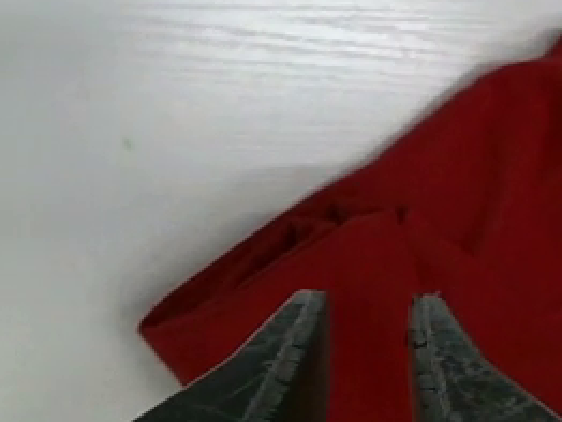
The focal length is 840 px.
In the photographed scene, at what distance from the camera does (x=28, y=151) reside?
305mm

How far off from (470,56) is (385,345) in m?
0.13

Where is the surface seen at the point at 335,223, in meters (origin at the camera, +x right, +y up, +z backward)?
(0.022, -0.005, -0.335)

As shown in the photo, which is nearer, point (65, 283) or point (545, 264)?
point (65, 283)

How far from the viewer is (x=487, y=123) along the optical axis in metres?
0.37

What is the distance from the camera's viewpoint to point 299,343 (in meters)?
0.11

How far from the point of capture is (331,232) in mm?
328

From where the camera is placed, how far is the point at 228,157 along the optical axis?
0.33 m

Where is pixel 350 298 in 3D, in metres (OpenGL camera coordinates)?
(0.028, -0.035, -0.334)

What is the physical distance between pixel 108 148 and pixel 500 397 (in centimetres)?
24.3

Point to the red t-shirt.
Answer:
[535, 225]

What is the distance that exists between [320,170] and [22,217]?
11.5 cm

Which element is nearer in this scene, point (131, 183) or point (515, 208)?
point (131, 183)

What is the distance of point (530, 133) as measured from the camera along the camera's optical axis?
372 mm

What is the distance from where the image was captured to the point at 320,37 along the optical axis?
1.109 feet

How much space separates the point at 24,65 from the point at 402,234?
0.16 m

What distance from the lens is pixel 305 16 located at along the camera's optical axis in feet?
1.10
